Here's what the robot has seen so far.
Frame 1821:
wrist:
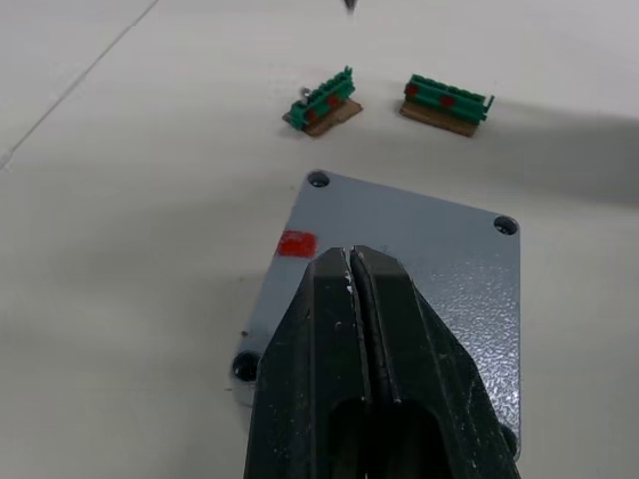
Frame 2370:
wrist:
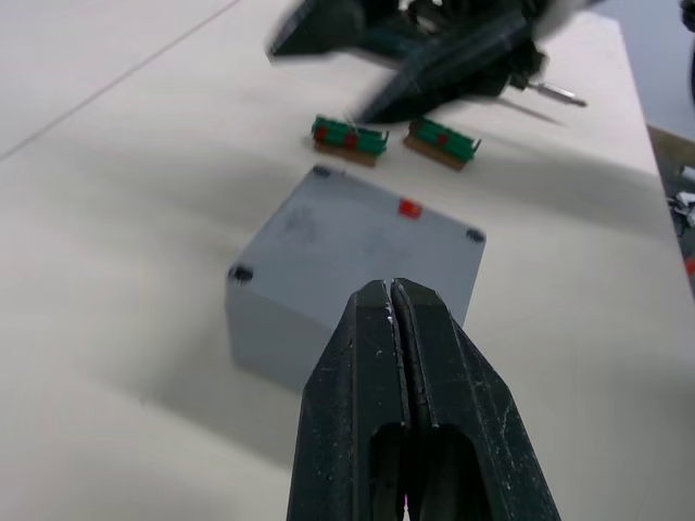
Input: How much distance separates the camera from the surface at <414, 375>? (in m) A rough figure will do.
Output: about 0.06 meters
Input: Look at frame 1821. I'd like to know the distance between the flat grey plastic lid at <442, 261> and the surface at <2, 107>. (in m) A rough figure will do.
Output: about 0.27 meters
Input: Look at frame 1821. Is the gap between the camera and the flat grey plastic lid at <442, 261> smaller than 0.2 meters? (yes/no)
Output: yes
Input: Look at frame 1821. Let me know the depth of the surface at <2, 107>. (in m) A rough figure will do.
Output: about 0.25 meters
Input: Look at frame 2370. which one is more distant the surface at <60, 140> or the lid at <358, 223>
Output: the surface at <60, 140>
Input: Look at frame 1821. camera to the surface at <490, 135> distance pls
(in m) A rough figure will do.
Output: about 0.27 meters
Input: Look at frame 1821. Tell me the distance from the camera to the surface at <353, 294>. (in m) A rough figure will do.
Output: about 0.07 meters
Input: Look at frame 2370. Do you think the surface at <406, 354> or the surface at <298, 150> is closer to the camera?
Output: the surface at <406, 354>
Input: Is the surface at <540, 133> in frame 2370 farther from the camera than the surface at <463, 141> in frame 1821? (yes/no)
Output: yes
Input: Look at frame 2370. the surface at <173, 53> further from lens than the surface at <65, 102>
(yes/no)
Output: yes
